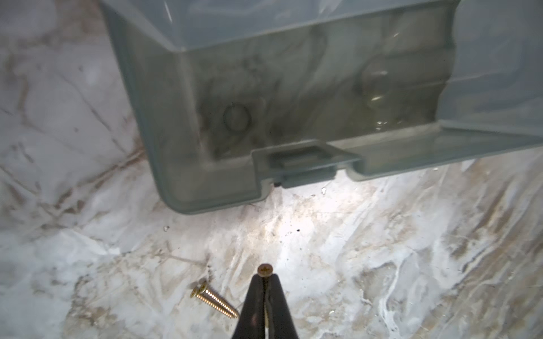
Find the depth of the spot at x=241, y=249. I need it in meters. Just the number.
0.131
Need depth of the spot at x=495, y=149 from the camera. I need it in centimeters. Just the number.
7.3
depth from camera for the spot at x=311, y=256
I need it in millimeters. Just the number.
138
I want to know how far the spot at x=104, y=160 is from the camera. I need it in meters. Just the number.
0.108
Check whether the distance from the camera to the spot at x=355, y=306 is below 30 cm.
Yep.
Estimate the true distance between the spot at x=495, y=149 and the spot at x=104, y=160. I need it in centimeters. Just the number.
18.3
